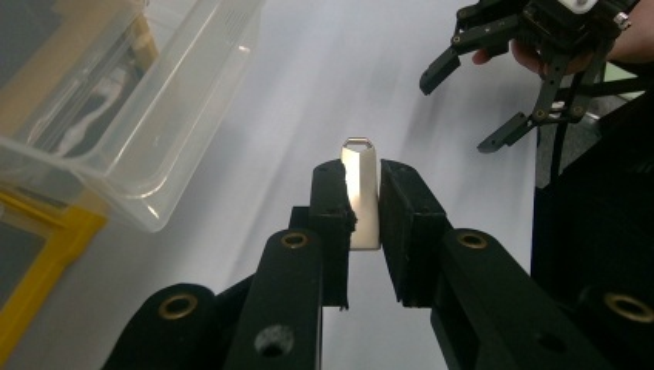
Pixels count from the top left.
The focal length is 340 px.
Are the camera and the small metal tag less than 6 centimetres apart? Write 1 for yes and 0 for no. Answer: 0
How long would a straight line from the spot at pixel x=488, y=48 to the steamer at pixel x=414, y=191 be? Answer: I don't see any steamer in this image.
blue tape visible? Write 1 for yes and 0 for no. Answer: 0
